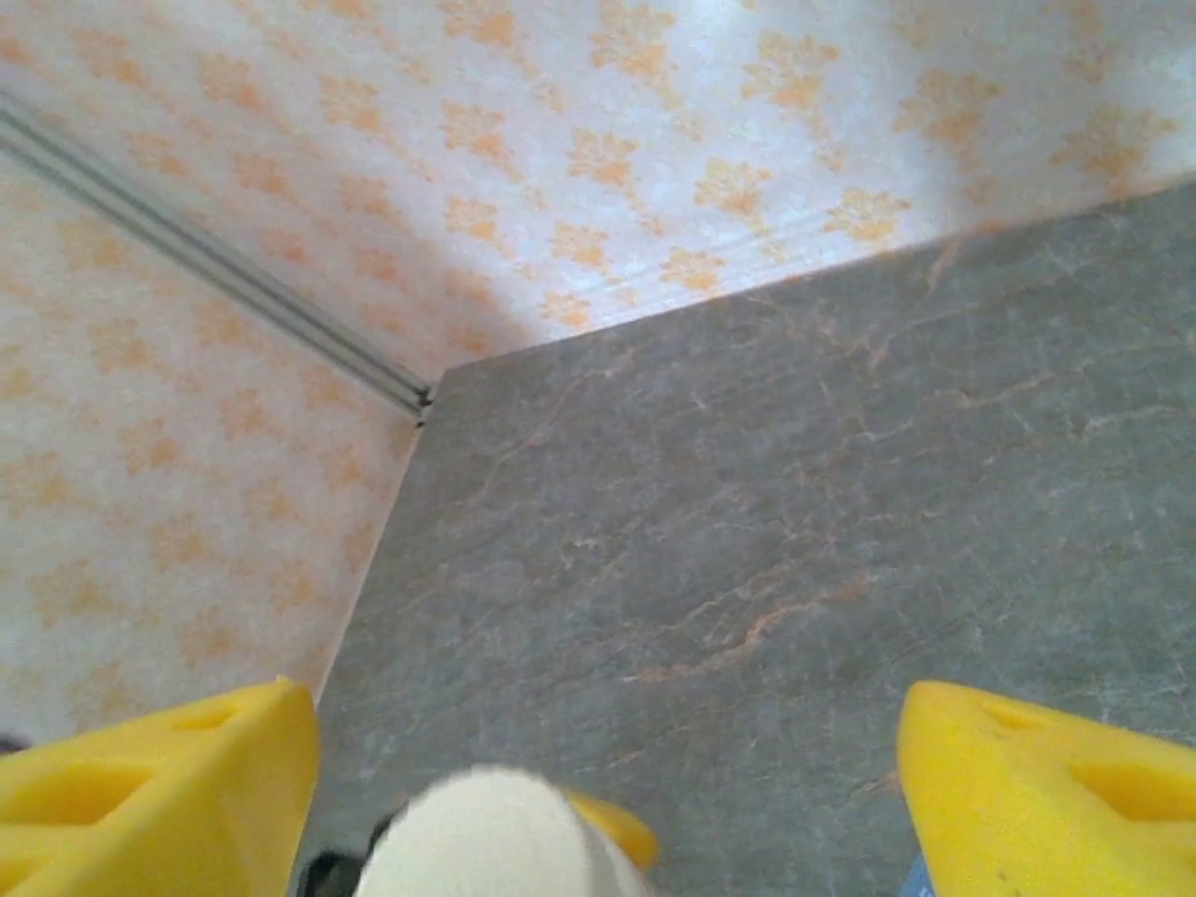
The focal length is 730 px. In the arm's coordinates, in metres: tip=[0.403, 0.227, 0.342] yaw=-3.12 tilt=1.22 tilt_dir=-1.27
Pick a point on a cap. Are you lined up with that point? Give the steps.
Cap: at (490, 843)
Spot straight below the gripper: below the image
Error right in the image ≈ -0.036 m
Error up in the image ≈ -0.009 m (measured parallel to the ground, though from here the point appears above the landing spot)
Image right, in the arm's axes = (cos(yaw), sin(yaw)) = (cos(-3.12), sin(-3.12)) = (-1.000, -0.022)
Image up, in the arm's axes = (-sin(yaw), cos(yaw)) = (0.022, -1.000)
Move = error right × image right + error up × image up = -0.036 × (-1.000, -0.022) + (-0.009) × (0.022, -1.000) = (0.036, 0.010) m
Target = tip + move = (0.403, 0.227) + (0.036, 0.010) = (0.439, 0.237) m
Distance to move = √(0.036² + 0.010²) = 0.037 m
Lined up (within 0.02 m)? 0.037 ≥ 0.02, so no
